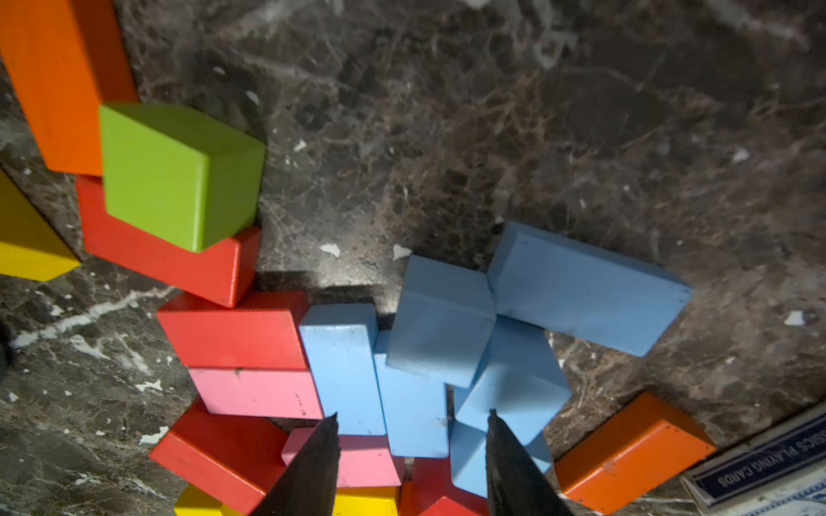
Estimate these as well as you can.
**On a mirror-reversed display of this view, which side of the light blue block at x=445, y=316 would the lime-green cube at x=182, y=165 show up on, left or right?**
right

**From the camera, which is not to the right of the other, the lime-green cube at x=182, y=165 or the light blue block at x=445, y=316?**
the lime-green cube

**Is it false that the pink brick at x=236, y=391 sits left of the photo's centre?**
no

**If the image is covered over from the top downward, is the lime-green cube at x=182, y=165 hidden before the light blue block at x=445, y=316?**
yes

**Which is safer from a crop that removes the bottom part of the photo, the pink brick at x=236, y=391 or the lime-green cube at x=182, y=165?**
the lime-green cube

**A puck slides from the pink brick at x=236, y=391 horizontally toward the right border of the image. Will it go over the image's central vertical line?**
yes

